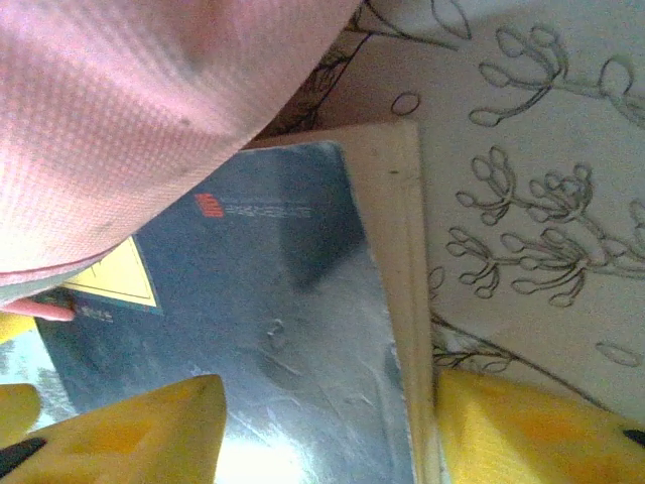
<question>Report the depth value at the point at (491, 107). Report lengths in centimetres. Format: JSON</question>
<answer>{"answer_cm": 7.1}</answer>
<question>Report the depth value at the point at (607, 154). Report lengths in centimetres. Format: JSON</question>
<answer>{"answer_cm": 6.4}</answer>
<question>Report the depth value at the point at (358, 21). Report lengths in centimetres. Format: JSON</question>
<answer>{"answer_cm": 8.0}</answer>
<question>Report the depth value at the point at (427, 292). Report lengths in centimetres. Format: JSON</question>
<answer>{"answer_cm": 8.7}</answer>
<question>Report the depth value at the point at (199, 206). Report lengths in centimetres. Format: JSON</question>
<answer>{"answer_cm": 9.2}</answer>
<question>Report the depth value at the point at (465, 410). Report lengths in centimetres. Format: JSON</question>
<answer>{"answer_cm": 7.3}</answer>
